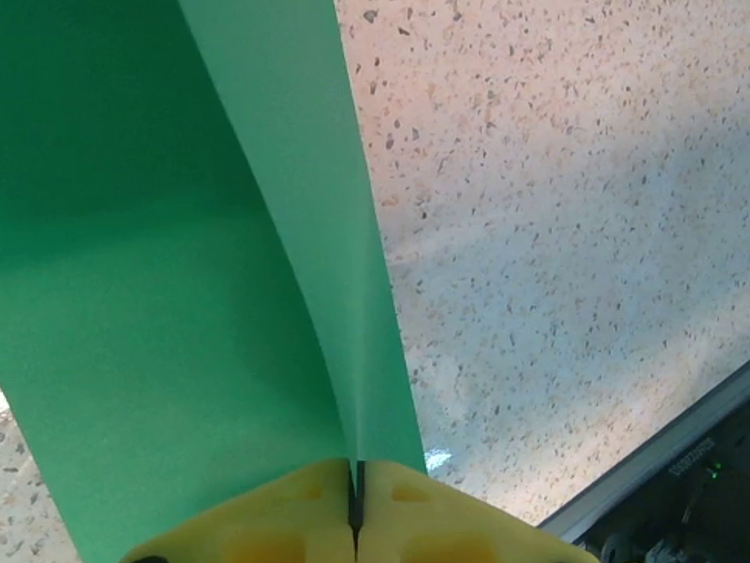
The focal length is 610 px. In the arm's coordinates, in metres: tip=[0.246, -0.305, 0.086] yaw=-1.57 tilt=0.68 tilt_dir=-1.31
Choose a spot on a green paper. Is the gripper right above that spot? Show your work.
Green paper: pixel (42, 96)
Spot straight below the gripper: (191, 349)
Offset right in the image ~ -0.024 m
Offset up in the image ~ 0.058 m
Image right, in the arm's axes = (cos(yaw), sin(yaw)) = (cos(-1.57), sin(-1.57)) = (0.001, -1.000)
Image up, in the arm's axes = (-sin(yaw), cos(yaw)) = (1.000, 0.001)
Move = offset right * image right + offset up * image up = -0.024 * (0.001, -1.000) + 0.058 * (1.000, 0.001) = (0.058, 0.024) m
Goal = tip + move = (0.246, -0.305) + (0.058, 0.024) = (0.304, -0.281) m
Length of the move = sqrt(0.058**2 + 0.024**2) = 0.063 m
Lined up (within 0.02 m)? 0.063 >= 0.02, so no
